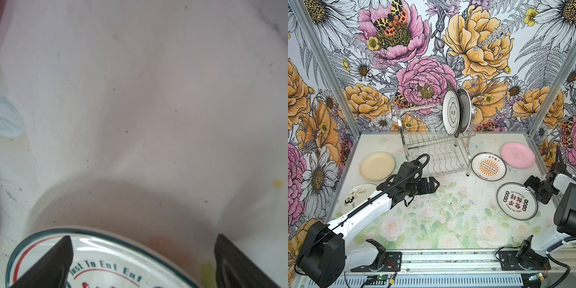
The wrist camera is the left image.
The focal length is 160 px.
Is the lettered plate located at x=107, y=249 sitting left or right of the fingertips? left
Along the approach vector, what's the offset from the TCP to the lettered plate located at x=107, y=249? 1.3 centimetres
